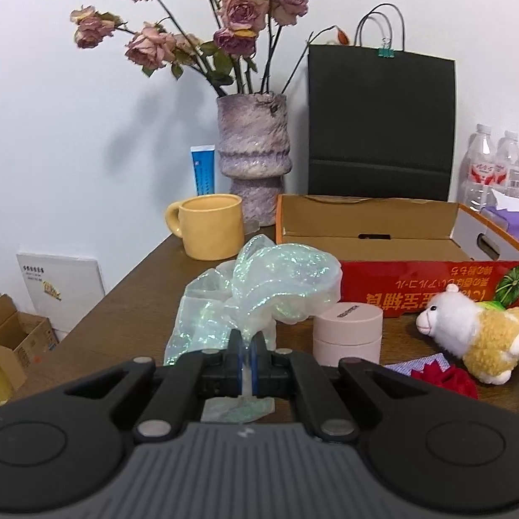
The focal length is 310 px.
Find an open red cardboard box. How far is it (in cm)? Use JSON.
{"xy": [435, 278], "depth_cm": 28.2}
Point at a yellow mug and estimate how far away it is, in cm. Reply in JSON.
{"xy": [211, 226], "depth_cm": 43.8}
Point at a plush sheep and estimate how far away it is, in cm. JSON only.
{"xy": [481, 335], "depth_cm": 20.1}
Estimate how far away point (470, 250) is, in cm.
42.2
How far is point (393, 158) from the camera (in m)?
0.460
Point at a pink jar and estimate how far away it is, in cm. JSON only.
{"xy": [347, 335], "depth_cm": 21.3}
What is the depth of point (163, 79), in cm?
59.9
